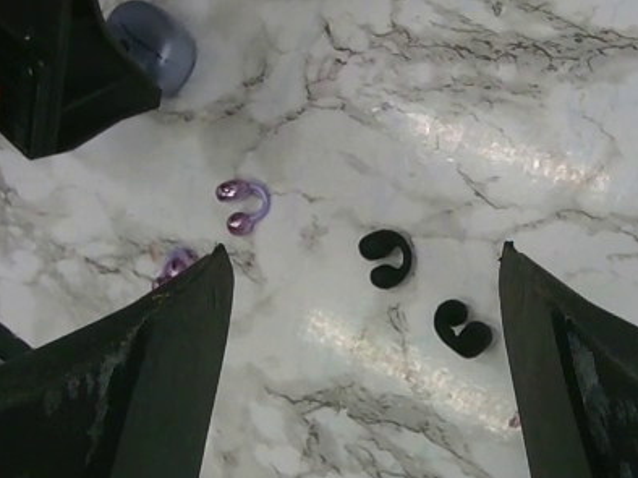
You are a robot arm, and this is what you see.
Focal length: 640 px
Query: How far does the camera sit from pixel (x=582, y=389)?
A. 40 millimeters
B. 86 millimeters
Result: B
Query: how far away is pixel (x=501, y=162) from the camera in this shot
A. 453 millimeters
B. 276 millimeters
Result: B
Query: depth from camera for pixel (x=627, y=415)
A. 491 millimeters
B. 134 millimeters
C. 256 millimeters
D. 70 millimeters
Result: D
Query: Measure the straight-line distance from pixel (x=582, y=389) to pixel (x=620, y=469).
Result: 15 millimeters
Query: Pixel (x=620, y=469) vs pixel (x=350, y=85): is the first one farther from the camera?
A. No
B. Yes
Result: A
Query: How far from the camera would you say pixel (x=146, y=469) is?
A. 104 millimeters
B. 67 millimeters
Result: A
